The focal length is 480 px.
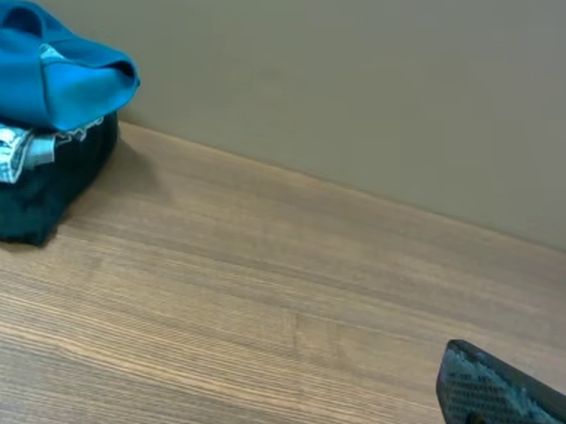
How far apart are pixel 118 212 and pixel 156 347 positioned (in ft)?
0.52

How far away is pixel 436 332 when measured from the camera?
449 mm

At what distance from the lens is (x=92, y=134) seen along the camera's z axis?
46.4cm

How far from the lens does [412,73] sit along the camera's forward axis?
0.58m

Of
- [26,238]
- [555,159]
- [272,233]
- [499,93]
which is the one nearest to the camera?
[26,238]

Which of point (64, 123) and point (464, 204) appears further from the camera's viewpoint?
point (464, 204)

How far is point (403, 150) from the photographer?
0.64 m

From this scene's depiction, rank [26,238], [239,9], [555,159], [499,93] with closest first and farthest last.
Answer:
[26,238] → [239,9] → [499,93] → [555,159]

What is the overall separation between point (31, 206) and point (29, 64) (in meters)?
0.11

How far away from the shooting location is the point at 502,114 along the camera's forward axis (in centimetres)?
61.4

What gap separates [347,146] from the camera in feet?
2.06

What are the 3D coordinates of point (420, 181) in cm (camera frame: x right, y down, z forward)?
(18.0, -4.1, 66.1)

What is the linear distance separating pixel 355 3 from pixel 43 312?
450 mm

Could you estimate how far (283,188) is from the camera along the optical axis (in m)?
0.59

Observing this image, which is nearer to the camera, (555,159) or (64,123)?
(64,123)

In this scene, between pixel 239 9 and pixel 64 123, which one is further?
pixel 239 9

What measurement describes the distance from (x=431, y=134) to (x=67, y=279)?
47.3 centimetres

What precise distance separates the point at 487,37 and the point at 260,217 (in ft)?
1.08

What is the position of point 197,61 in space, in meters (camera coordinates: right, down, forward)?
(-0.104, -0.182, 0.559)

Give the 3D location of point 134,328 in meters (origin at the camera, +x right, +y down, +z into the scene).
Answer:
(-0.103, 0.081, 0.320)

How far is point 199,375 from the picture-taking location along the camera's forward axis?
1.011ft

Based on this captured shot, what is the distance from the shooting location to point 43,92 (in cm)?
33.9

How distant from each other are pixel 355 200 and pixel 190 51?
11.04 inches
